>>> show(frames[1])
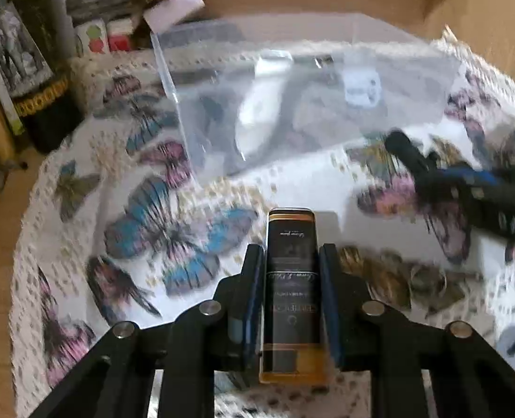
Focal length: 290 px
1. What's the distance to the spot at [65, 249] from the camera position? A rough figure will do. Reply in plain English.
From the lens, the spot at [65, 249] is about 155 millimeters away.
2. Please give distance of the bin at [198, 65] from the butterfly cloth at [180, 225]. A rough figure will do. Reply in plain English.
The real-world distance between the bin at [198, 65] and the butterfly cloth at [180, 225] is approximately 223 millimeters.
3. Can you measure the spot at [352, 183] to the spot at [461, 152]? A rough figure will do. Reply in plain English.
The spot at [352, 183] and the spot at [461, 152] sit about 129 millimeters from each other.
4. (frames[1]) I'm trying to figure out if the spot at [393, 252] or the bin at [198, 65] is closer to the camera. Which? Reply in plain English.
Between the bin at [198, 65] and the spot at [393, 252], the nearer to the camera turns out to be the spot at [393, 252].
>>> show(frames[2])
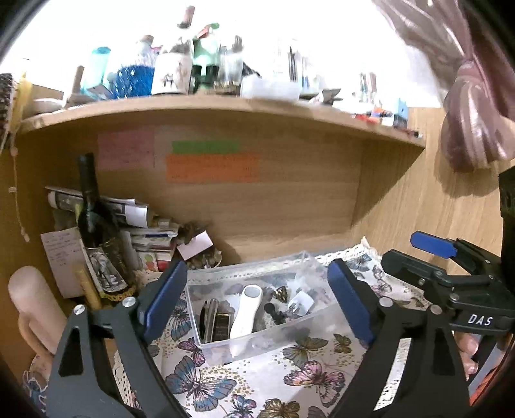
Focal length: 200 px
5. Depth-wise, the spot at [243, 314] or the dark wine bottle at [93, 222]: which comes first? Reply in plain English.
From the camera's viewpoint, the closer of the spot at [243, 314] and the dark wine bottle at [93, 222] is the dark wine bottle at [93, 222].
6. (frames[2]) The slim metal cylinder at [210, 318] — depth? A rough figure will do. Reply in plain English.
The camera depth at the slim metal cylinder at [210, 318] is 294 millimeters.
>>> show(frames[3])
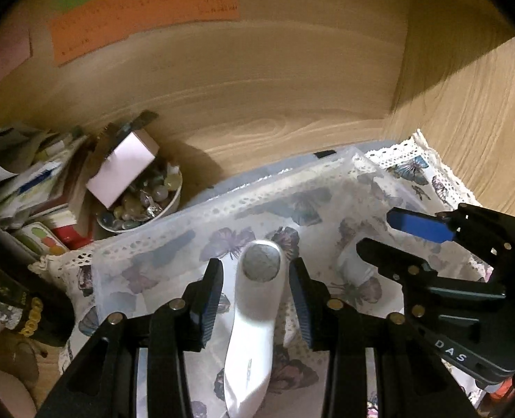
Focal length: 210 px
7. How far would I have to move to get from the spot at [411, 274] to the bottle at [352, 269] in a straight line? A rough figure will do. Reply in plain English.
distance from the spot at [411, 274] to the bottle at [352, 269] is roughly 84 millimeters
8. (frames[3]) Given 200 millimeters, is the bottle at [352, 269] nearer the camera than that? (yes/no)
Yes.
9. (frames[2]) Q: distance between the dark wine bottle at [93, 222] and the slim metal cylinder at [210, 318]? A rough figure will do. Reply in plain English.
Straight-line distance, the dark wine bottle at [93, 222] to the slim metal cylinder at [210, 318]: 244 millimeters.
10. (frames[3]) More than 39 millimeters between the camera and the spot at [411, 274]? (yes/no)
Yes.
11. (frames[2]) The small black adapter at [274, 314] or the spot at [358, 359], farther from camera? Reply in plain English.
As for the small black adapter at [274, 314] and the spot at [358, 359], the farther away is the small black adapter at [274, 314].
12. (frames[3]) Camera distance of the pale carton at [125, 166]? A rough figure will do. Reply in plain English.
Seen from the camera, the pale carton at [125, 166] lies at a depth of 163 millimeters.
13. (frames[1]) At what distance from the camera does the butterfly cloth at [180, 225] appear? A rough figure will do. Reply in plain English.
The distance from the camera to the butterfly cloth at [180, 225] is 176 millimeters.
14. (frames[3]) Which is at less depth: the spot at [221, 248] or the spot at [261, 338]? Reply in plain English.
Out of the spot at [221, 248] and the spot at [261, 338], closest to the camera is the spot at [261, 338].
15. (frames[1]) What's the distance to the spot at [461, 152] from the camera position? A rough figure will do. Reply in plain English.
The camera depth at the spot at [461, 152] is 219 millimeters.
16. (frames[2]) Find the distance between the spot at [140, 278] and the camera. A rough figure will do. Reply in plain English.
The spot at [140, 278] appears at a camera distance of 317 millimeters.
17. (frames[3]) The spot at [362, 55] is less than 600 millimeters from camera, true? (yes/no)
Yes.
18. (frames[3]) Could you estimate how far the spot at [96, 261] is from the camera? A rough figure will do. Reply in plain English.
The estimated depth of the spot at [96, 261] from the camera is 113 millimeters.
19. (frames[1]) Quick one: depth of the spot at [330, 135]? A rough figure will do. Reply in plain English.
Measured from the camera, the spot at [330, 135] is 209 millimeters away.
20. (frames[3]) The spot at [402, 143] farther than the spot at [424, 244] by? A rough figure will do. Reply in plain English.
Taking the spot at [424, 244] as the reference, the spot at [402, 143] is farther away by 110 millimeters.
